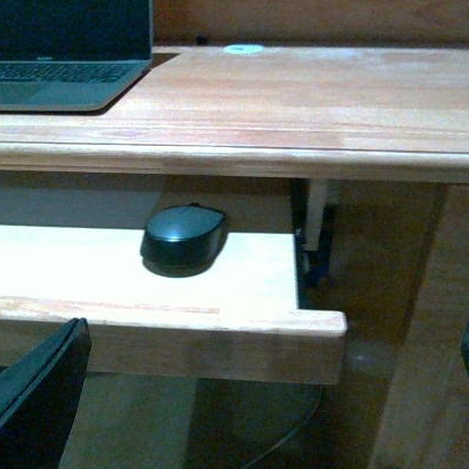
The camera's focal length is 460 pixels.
**Teleop check — nudging the hand 43 cm forward, would it still be short of the mouse located at <184, 237>? True or false?**
False

**Where does the mouse located at <184, 237> sit, left or right, with respect to the gripper?**
left

